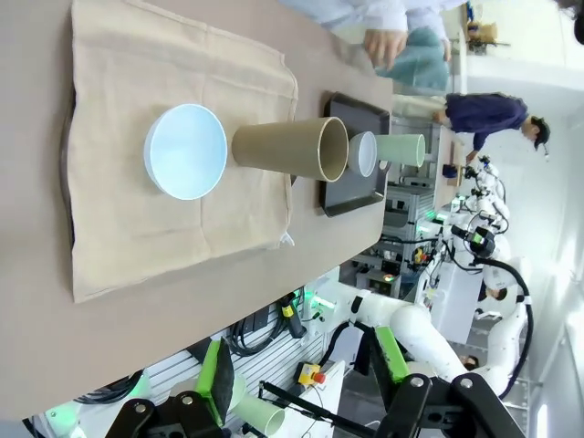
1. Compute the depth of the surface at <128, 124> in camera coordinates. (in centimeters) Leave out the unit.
34.5
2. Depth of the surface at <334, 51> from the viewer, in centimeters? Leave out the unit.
70.1
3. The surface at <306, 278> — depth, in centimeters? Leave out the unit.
76.9
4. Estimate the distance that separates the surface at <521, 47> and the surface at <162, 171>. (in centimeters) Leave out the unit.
454.6
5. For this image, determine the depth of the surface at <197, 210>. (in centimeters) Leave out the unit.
45.9
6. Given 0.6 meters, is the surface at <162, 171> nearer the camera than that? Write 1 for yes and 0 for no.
1
